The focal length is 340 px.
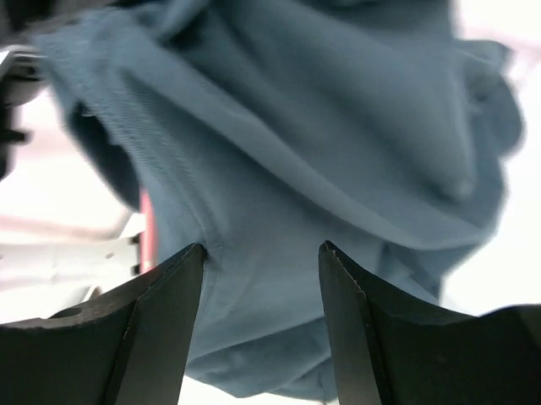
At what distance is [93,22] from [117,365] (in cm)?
9.6

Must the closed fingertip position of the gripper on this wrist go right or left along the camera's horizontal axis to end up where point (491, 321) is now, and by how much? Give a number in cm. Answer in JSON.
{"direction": "right", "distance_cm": 3.0}

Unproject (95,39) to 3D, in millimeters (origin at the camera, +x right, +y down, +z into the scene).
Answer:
(-53, -50, 99)

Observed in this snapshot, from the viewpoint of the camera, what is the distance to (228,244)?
136 millimetres

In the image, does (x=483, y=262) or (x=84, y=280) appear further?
(x=84, y=280)

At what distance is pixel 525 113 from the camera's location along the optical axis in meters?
0.325

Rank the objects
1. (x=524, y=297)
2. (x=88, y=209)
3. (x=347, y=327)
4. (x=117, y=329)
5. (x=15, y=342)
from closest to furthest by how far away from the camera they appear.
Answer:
(x=15, y=342)
(x=117, y=329)
(x=347, y=327)
(x=524, y=297)
(x=88, y=209)

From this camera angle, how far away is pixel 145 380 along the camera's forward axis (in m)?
0.084

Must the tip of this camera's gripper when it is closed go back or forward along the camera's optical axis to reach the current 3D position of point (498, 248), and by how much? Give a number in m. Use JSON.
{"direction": "forward", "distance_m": 0.180}

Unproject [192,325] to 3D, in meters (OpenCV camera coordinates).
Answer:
(-0.031, 0.047, 0.129)

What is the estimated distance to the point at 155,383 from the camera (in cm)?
9.0

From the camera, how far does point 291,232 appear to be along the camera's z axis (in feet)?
0.494

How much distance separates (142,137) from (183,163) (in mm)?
16

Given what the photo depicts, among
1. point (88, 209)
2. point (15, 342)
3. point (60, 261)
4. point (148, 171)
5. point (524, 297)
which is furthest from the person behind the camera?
point (88, 209)

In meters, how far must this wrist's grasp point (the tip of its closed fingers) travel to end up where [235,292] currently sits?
0.024

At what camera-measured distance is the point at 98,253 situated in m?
0.441

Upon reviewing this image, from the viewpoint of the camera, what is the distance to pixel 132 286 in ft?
0.306

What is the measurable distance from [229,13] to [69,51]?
5.5 cm

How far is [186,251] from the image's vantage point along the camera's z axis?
0.128 meters

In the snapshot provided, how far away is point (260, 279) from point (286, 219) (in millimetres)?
31

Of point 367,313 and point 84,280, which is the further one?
point 84,280

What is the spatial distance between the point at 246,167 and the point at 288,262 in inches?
2.04

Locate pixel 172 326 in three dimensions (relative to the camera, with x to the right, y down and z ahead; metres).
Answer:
(-0.031, 0.039, 0.105)

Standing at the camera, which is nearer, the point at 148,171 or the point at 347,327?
the point at 347,327

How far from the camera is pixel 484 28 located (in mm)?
382

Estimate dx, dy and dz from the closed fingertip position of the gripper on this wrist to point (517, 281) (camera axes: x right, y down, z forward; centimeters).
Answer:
(23.9, 5.4, 16.4)

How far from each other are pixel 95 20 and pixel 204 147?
0.049m
